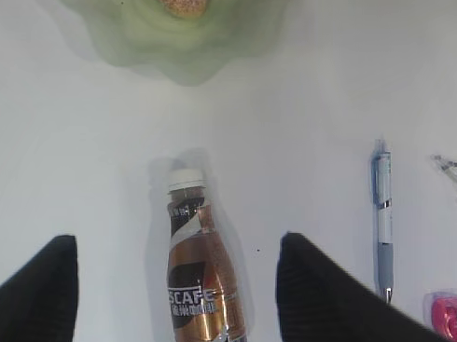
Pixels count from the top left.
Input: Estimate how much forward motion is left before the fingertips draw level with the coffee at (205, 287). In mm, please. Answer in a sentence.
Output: The forward distance from the fingertips along the approach axis to the coffee at (205, 287) is 196 mm.
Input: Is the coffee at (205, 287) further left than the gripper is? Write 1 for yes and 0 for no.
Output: 0
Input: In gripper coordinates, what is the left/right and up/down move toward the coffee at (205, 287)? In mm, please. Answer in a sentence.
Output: Aligning the claw with the coffee at (205, 287) in the gripper frame takes 25 mm to the right and 161 mm down.
